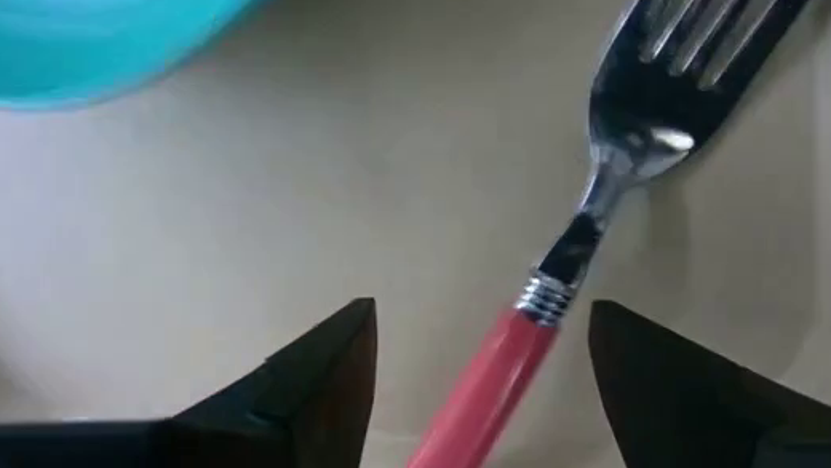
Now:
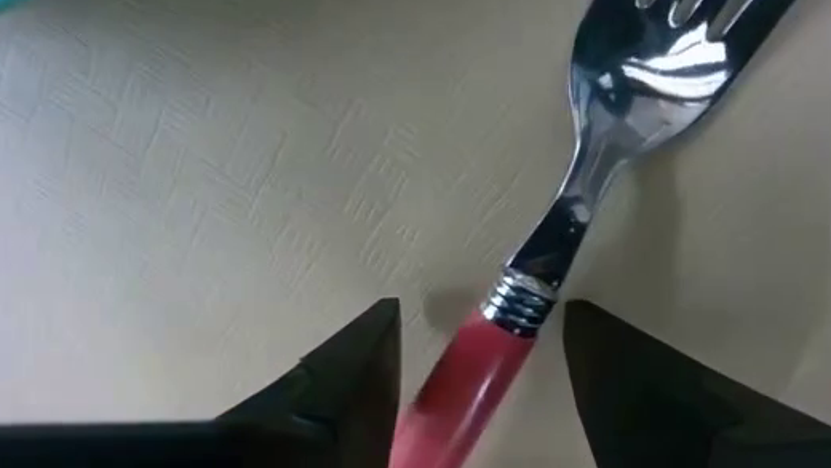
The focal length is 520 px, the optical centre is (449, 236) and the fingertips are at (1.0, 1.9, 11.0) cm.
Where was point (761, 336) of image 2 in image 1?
[764, 325]
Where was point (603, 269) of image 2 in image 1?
[622, 274]
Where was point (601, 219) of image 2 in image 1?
[617, 232]
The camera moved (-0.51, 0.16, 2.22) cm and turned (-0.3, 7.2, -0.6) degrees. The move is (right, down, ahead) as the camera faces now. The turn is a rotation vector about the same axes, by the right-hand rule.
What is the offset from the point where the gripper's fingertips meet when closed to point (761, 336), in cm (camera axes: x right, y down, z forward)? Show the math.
Match in image 1: (764, 325)
Lens distortion: small
Corrected for the turn = (764, 325) rotated by (0.3, -7.2, 0.6) degrees = (680, 319)
Disparity in x = 680 − 761 = -81 px
Pixels from centre = 680 − 449 = 231 px
Depth = (focal length × move right − pixels from centre × move ahead) ÷ disparity = (520 × (-0.51) − 231 × 2.22) ÷ (-81) = (-265.2 − 512.82) ÷ (-81) = -778.02 ÷ (-81) = 9.6 cm
Right of the camera = (x − centre x) × depth ÷ focal length = (761 − 449) × 9.6 ÷ 520 = 5.8 cm
Down from the camera = (y − centre y) × depth ÷ focal length = (336 − 236) × 9.6 ÷ 520 = 1.8 cm
From the fingertips = (right, down, depth) − fingertips = (5.8, 1.8, 9.6) − (1.0, 1.9, 11.0) = (4.8, -0.1, -1.4) cm
Between the fingers? maybe
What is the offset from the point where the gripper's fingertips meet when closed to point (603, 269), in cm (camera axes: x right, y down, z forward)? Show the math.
Match in image 1: (622, 274)
Lens distortion: small
Corrected for the turn = (622, 274) rotated by (0.3, -7.2, 0.6) degrees = (552, 271)
Disparity in x = 552 − 603 = -51 px
Pixels from centre = 552 − 449 = 103 px
Depth = (focal length × move right − pixels from centre × move ahead) ÷ disparity = (520 × (-0.51) − 103 × 2.22) ÷ (-51) = (-265.2 − 228.66) ÷ (-51) = -493.86 ÷ (-51) = 9.7 cm
Right of the camera = (x − centre x) × depth ÷ focal length = (603 − 449) × 9.7 ÷ 520 = 2.9 cm
Down from the camera = (y − centre y) × depth ÷ focal length = (269 − 236) × 9.7 ÷ 520 = 0.6 cm
From the fingertips = (right, down, depth) − fingertips = (2.9, 0.6, 9.7) − (1.0, 1.9, 11.0) = (1.9, -1.3, -1.3) cm
Between the fingers? maybe
